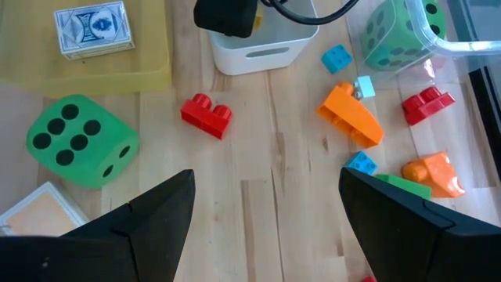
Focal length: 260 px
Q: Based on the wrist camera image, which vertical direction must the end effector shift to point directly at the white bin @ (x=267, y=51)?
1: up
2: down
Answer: 1
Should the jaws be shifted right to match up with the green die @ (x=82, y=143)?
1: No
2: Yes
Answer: 1
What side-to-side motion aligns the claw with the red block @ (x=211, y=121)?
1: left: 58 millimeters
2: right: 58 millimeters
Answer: 1
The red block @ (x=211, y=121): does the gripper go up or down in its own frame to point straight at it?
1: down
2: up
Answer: 1
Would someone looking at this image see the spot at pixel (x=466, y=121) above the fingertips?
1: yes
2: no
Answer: 1
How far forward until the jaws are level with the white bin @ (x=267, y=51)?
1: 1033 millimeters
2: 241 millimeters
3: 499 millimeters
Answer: 2
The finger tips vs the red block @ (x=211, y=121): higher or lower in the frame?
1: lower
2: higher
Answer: 1
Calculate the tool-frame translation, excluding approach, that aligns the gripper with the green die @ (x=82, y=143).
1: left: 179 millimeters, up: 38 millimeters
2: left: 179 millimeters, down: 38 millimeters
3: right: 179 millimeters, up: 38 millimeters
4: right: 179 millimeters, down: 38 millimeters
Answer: 2
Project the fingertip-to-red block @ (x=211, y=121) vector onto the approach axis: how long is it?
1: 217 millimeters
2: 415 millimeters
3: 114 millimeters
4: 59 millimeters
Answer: 1
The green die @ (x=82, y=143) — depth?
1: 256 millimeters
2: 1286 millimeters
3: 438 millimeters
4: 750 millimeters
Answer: 1
